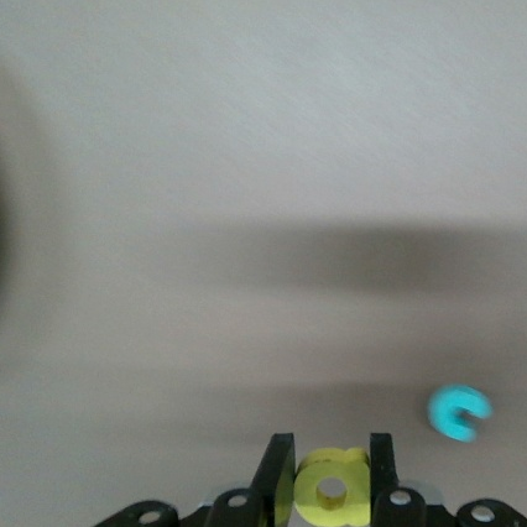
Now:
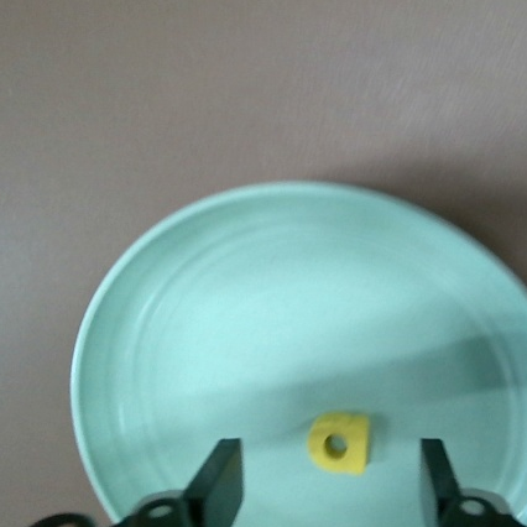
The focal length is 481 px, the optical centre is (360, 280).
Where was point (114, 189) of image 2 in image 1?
out of view
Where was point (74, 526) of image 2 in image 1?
on the gripper
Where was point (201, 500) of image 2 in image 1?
on the gripper
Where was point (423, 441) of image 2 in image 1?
on the gripper
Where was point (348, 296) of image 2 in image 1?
out of view
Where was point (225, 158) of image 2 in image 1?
out of view
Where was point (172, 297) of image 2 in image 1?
out of view
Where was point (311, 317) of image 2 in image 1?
out of view
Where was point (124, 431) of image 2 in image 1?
out of view
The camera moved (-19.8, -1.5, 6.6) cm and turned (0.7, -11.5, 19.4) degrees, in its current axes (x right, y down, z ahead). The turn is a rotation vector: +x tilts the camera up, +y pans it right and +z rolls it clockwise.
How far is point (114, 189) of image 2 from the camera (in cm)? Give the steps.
Match in image 1: out of view, so can't triangulate
Depth by eye ≈ 19.4 cm
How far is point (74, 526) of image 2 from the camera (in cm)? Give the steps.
Match in image 1: it moves with the camera, so can't triangulate
Depth by eye ≈ 10.5 cm
